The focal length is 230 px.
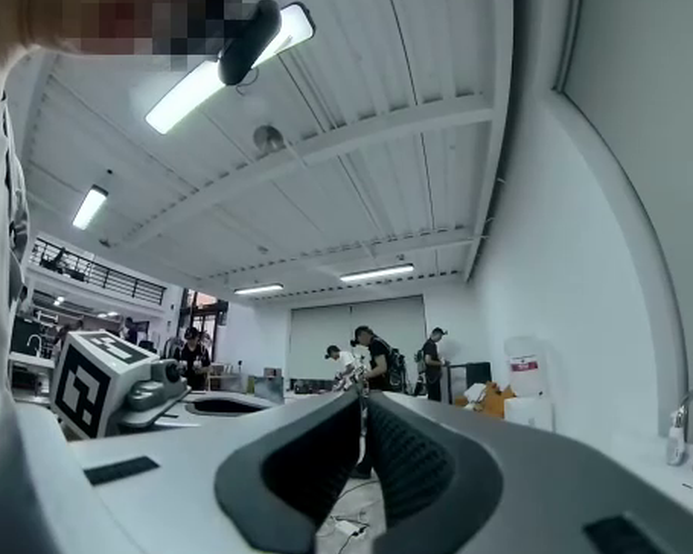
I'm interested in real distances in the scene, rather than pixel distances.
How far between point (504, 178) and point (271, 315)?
17.845 feet

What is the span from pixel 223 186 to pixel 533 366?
3115mm

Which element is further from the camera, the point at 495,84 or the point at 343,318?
the point at 343,318

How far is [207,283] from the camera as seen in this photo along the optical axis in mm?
4805

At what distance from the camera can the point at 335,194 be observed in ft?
8.023

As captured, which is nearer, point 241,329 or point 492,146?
point 492,146

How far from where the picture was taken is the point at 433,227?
9.913 feet

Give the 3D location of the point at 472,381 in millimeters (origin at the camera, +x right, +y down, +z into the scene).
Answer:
(2139, 1781, 3384)

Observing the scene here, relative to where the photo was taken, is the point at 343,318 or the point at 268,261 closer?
the point at 268,261

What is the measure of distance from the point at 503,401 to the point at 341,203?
294.9 centimetres

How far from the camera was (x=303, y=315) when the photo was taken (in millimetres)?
5553

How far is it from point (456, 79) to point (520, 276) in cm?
174.9

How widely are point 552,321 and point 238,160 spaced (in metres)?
2.928

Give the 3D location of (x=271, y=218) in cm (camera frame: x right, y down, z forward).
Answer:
(-96.5, -75.6, 286.9)

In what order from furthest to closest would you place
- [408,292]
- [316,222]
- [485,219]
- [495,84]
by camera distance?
[408,292] > [316,222] > [485,219] > [495,84]

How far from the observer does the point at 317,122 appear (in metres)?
1.631

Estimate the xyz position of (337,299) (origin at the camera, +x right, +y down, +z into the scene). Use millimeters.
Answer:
(-212, 509, 5269)

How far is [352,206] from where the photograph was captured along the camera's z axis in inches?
104.25

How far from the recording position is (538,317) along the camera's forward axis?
1.503 metres

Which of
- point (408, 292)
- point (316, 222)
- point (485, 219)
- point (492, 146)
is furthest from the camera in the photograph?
point (408, 292)

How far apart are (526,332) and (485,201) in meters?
1.391

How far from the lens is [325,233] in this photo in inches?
127.04

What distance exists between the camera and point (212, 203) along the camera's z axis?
2187mm
